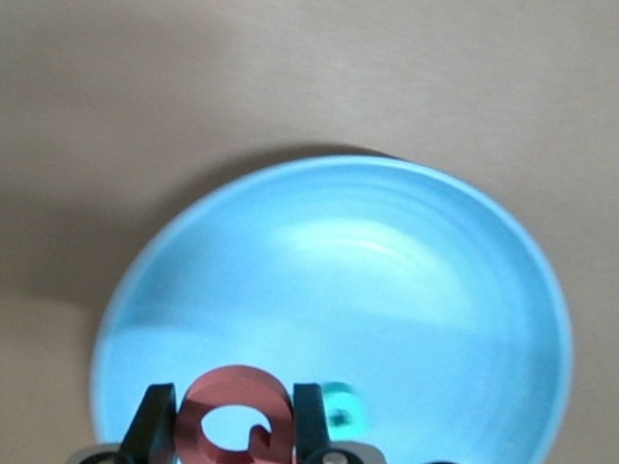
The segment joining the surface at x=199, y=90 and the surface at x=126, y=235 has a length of 66 mm.
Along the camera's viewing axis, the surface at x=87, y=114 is 219 mm out.
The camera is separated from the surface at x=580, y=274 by 275 mm.
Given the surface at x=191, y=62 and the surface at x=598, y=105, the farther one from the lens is the surface at x=598, y=105.
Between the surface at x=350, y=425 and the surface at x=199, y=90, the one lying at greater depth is the surface at x=350, y=425.
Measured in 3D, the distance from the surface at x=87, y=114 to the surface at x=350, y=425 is 173 mm.
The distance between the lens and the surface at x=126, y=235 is 234 mm.
